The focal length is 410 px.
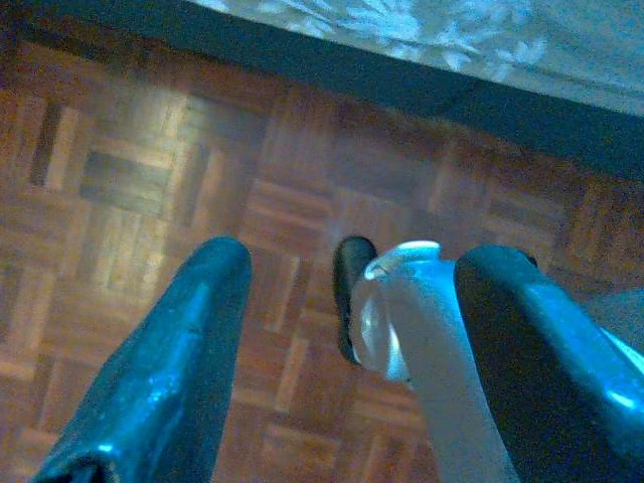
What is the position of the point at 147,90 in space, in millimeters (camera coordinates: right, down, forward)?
(-286, -241, 635)

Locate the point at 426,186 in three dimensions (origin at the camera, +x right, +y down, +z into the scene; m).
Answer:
(0.161, -0.092, 0.666)

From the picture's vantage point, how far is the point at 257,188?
656 millimetres

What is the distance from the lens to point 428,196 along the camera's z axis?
0.668 metres

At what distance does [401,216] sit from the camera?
0.669 meters

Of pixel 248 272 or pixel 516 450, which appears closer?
pixel 516 450

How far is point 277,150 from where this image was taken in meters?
0.652

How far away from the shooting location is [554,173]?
676mm

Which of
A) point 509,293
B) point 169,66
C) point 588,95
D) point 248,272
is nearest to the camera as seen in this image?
point 509,293

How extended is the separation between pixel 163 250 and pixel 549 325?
2.173 ft

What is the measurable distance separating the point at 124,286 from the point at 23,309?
17.2 centimetres

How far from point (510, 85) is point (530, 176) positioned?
0.304 metres

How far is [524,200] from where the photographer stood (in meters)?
0.679

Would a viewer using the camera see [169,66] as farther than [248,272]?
Yes

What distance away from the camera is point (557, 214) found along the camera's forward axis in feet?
2.247

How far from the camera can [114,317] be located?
0.660 m

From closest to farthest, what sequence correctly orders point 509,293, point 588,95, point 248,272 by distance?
point 509,293, point 248,272, point 588,95

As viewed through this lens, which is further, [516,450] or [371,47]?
[371,47]

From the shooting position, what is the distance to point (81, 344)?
662mm

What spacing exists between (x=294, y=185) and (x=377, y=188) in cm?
13.6

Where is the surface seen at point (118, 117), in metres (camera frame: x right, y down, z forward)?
(-0.333, -0.199, 0.638)

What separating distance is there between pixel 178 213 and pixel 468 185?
476 millimetres
